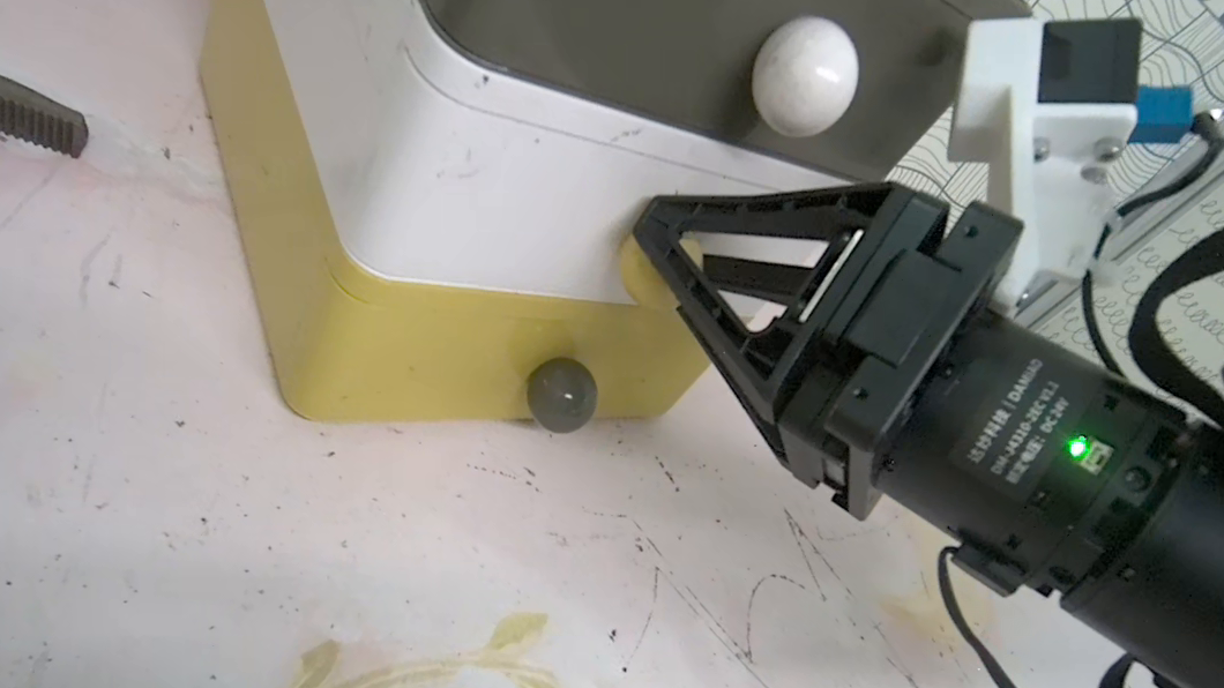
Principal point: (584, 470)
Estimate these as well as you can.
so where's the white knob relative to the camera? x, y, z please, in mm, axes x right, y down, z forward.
[64, -102, 210]
